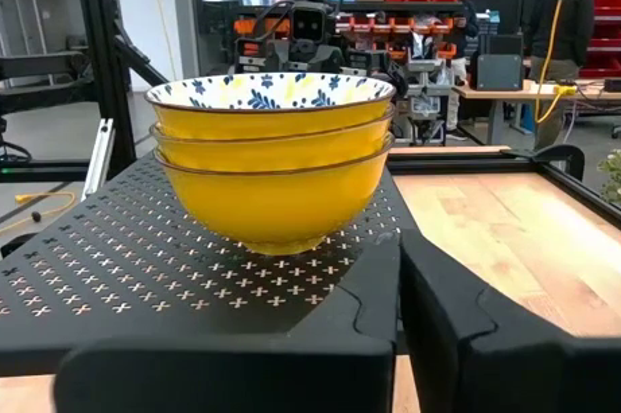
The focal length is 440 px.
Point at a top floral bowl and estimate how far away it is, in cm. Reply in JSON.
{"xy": [270, 112], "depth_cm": 17.0}
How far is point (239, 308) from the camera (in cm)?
18.8
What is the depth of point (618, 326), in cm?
39.3
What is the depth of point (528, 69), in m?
3.093
